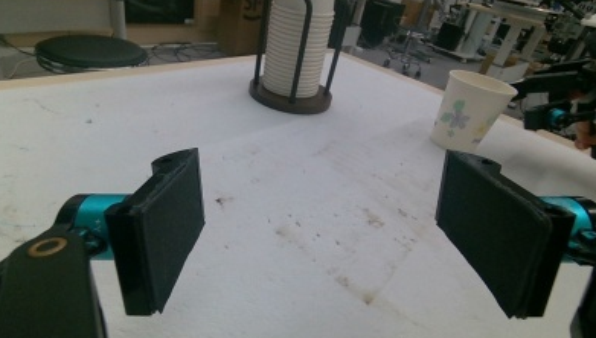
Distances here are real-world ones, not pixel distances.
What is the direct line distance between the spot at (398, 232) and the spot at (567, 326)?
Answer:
4.4 in
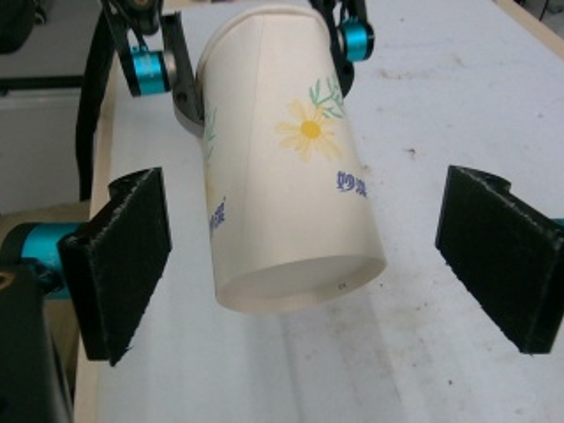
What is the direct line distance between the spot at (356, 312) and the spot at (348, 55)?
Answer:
6.3 in
